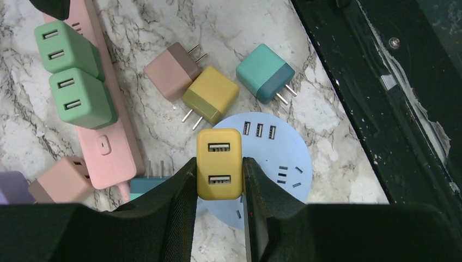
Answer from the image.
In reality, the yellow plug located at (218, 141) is 1.0 inches wide.
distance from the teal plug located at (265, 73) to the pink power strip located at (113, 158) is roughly 6.5 inches
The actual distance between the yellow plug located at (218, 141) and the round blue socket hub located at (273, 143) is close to 3.8 inches.
